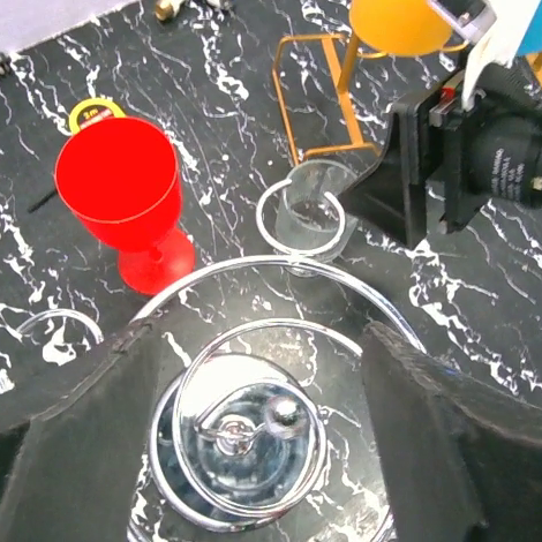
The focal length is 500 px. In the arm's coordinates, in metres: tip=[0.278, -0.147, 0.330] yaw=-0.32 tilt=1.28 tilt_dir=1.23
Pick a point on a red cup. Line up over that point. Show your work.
Red cup: pixel (118, 173)
Where the gripper would land: (235, 430)
Offset right in the image ≈ -0.097 m
Offset up in the image ≈ 0.176 m
Image right, in the arm's axes = (cos(yaw), sin(yaw)) = (cos(-0.32), sin(-0.32)) = (0.949, -0.315)
Image up, in the arm's axes = (-sin(yaw), cos(yaw)) = (0.315, 0.949)
Move = offset right × image right + offset up × image up = -0.097 × (0.949, -0.315) + 0.176 × (0.315, 0.949) = (-0.037, 0.198) m
Goal = tip + move = (0.278, -0.147) + (-0.037, 0.198) = (0.241, 0.051) m
Distance to move = √((-0.037)² + 0.198²) = 0.201 m
Lined up before moving (within 0.02 m)? 0.201 ≥ 0.02, so no
